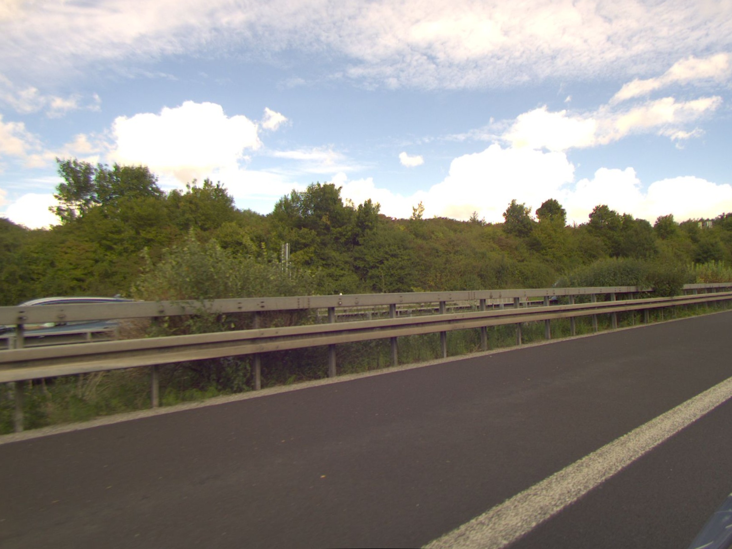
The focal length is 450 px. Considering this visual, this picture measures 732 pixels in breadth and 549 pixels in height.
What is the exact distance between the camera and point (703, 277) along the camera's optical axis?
790 inches

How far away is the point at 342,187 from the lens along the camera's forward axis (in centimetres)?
5023

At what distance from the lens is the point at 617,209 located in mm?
74663

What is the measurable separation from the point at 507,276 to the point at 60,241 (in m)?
45.4

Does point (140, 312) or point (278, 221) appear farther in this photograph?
point (278, 221)

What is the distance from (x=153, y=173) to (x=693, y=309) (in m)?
44.3

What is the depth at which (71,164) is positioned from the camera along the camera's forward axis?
136ft

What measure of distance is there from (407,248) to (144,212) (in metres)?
24.8

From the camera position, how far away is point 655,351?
8.39 meters

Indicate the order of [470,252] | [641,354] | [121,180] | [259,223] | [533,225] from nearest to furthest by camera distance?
[641,354], [121,180], [259,223], [470,252], [533,225]

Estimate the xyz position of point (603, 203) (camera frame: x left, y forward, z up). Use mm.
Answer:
(-40199, 75408, 11493)

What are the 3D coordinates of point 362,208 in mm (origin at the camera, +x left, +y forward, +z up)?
(374, 56382, 7927)

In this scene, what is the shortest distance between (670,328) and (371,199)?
47.1 metres

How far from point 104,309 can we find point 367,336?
145 inches

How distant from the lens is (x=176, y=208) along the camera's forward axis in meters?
44.6

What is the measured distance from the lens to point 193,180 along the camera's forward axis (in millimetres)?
44871

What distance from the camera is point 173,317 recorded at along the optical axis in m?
6.05

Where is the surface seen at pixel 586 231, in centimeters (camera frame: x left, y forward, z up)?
(-3751, 7587, 710)

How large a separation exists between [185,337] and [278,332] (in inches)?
48.3

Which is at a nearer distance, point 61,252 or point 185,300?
point 185,300

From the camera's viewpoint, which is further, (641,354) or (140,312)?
(641,354)

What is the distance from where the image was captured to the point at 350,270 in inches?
1854

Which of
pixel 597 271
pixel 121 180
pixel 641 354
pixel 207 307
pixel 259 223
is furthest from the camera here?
pixel 259 223
